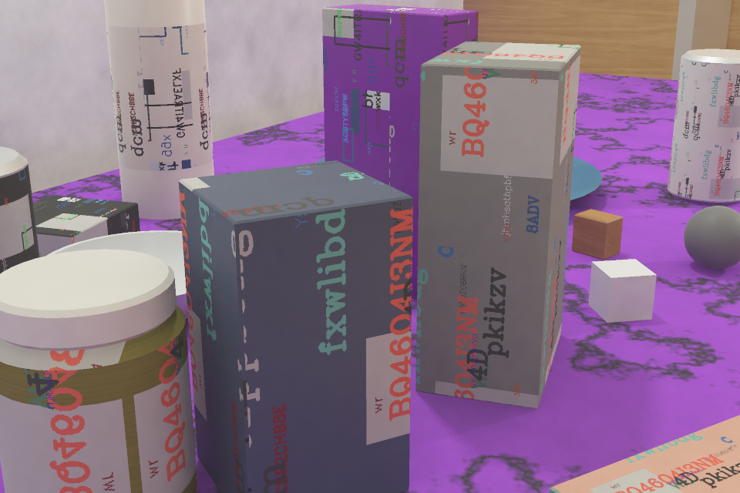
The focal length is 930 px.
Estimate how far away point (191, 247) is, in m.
0.364
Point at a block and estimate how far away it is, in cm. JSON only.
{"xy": [622, 290], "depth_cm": 54.2}
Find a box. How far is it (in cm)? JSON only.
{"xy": [493, 217], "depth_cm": 42.5}
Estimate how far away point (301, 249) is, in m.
0.327
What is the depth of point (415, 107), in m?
0.545
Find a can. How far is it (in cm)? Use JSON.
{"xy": [707, 129], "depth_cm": 75.8}
